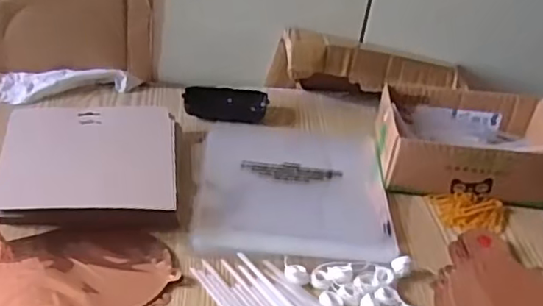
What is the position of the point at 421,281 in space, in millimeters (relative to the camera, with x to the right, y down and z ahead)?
(137, 124, 597)

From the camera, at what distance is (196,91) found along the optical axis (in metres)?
0.793

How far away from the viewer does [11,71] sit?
0.832m

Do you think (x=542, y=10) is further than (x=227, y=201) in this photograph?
Yes

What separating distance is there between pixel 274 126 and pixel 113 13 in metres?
0.265

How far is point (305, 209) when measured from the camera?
66.1cm

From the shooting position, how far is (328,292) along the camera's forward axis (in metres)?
0.565

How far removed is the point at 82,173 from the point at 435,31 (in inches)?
22.40

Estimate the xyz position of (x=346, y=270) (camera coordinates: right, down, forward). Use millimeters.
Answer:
(67, 113, 584)

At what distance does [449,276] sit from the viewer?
23.70 inches

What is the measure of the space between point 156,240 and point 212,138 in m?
0.188

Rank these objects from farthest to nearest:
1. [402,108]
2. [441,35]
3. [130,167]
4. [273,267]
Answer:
[441,35] → [402,108] → [130,167] → [273,267]

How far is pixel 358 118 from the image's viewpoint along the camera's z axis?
81.8cm

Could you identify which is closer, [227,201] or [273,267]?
[273,267]

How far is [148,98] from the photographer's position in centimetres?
82.5

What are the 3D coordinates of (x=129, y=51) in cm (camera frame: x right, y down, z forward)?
(-20.6, -14.5, 83.4)

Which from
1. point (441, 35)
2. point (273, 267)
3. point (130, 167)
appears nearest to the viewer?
point (273, 267)

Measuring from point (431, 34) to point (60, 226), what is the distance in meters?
0.610

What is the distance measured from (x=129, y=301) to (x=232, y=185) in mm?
197

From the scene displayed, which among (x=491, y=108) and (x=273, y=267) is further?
(x=491, y=108)

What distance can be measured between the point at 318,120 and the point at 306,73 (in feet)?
0.224

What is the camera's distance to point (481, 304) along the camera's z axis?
586 mm

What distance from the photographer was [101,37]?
2.656 feet
